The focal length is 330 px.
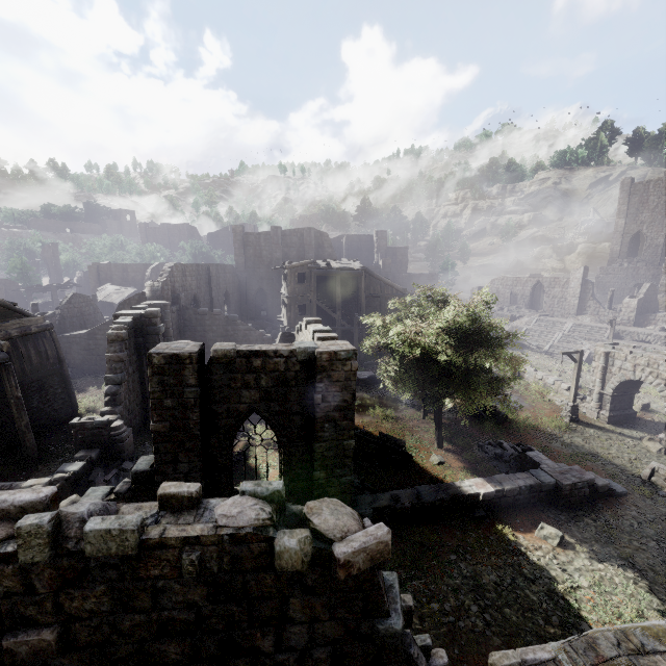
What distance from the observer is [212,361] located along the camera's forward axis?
9.77 m

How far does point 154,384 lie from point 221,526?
262 inches

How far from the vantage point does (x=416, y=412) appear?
22156 mm

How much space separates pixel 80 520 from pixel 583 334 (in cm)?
4420

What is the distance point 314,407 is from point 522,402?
20.4m

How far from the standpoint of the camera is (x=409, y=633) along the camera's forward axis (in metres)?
4.94

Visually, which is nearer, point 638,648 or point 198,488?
point 198,488

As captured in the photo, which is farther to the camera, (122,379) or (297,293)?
(297,293)

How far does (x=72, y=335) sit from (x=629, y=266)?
68089 mm

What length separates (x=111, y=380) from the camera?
52.4ft

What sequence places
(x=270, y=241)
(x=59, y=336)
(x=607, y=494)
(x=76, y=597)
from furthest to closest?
(x=270, y=241) → (x=59, y=336) → (x=607, y=494) → (x=76, y=597)

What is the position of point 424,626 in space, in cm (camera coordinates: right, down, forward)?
(236, 762, 863)

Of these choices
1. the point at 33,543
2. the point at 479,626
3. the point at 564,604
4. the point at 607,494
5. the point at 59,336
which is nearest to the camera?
the point at 33,543

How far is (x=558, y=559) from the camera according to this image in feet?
36.0

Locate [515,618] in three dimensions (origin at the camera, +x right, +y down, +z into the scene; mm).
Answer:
(4919, 7694, 8969)

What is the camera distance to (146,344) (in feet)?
61.5

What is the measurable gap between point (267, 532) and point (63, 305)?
3312cm

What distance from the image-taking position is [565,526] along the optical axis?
12531mm

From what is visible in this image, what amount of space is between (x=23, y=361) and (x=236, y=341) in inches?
553

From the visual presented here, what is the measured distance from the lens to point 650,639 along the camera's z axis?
5.83m

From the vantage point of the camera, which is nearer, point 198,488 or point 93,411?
point 198,488

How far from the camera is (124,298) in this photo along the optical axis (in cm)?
4034

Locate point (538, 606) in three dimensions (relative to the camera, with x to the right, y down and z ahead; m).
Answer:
(5.77, 7.66, 9.34)
